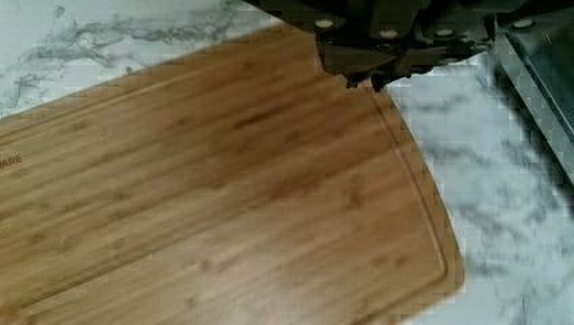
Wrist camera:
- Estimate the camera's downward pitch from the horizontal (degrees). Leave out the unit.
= 73
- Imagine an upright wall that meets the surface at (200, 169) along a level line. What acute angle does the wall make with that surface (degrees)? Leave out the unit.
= 89
